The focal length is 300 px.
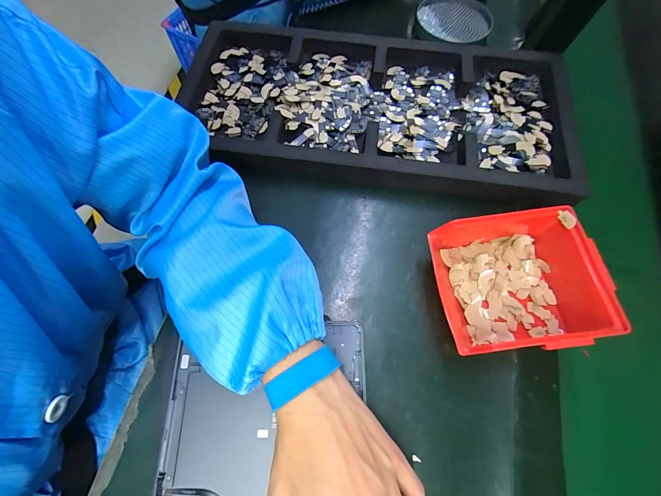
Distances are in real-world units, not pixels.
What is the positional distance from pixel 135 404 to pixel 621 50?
909mm

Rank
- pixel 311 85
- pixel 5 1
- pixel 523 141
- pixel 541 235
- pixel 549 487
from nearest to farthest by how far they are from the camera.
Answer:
pixel 5 1, pixel 549 487, pixel 541 235, pixel 523 141, pixel 311 85

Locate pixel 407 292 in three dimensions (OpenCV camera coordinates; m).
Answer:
(0.082, 0.047, 0.323)

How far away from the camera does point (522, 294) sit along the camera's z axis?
0.32 meters

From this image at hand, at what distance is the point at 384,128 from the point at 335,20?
0.829 ft

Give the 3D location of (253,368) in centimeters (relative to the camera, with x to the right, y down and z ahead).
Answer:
(-5.3, 8.4, 21.2)

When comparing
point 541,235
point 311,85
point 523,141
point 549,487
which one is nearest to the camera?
point 549,487

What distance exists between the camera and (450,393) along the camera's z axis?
0.29m

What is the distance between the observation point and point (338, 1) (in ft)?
1.54

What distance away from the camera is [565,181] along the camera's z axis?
0.33m

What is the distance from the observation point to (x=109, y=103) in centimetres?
23.3

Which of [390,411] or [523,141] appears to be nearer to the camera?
[390,411]

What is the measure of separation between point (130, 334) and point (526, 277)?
0.48m

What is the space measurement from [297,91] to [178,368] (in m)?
0.34

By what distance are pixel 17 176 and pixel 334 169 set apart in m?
0.26

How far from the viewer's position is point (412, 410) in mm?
284

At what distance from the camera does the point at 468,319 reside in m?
0.31

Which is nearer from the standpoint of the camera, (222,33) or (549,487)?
(549,487)

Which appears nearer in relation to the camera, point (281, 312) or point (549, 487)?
point (281, 312)

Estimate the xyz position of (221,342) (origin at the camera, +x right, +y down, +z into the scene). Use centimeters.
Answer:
(-8.3, 7.1, 23.2)

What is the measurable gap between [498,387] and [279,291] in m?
0.23

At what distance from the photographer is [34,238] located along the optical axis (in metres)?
0.21

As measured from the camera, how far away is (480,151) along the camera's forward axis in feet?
1.21
